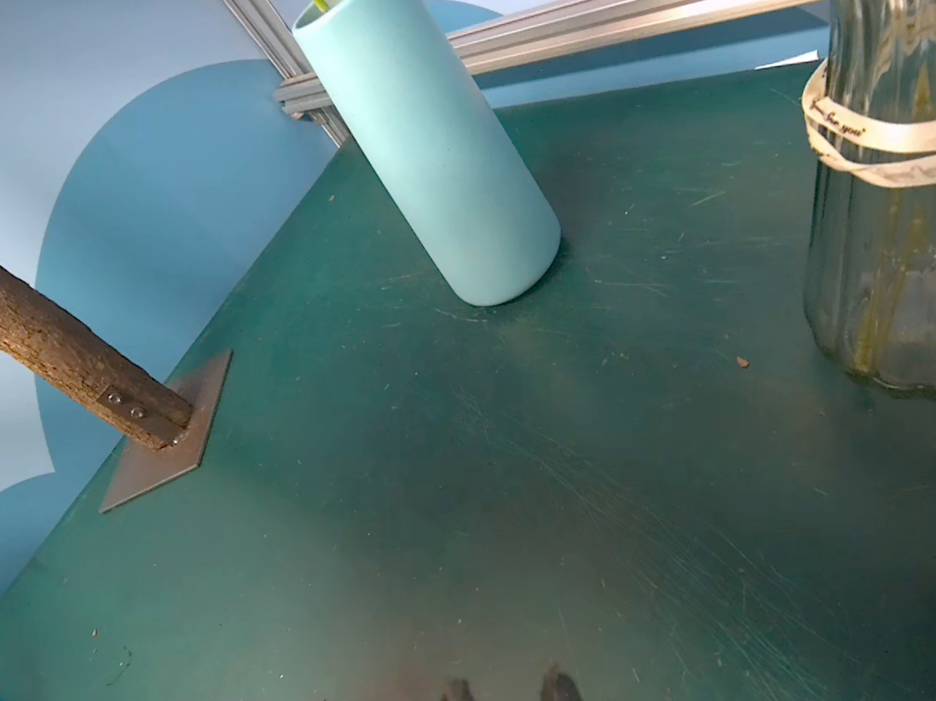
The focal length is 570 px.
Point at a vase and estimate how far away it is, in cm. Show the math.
Location: (401, 89)
Endpoints: (374, 170), (485, 99)
Apparent size = sqrt((485 - 374)**2 + (170 - 99)**2) = 132 px
Actual size ~ 8.2 cm
Distance from the camera = focal length * actual size / apparent size = 570 * 8.2 / 132 = 35.4 cm
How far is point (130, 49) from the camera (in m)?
0.671
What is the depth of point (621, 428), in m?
0.348
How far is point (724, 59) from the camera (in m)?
0.481
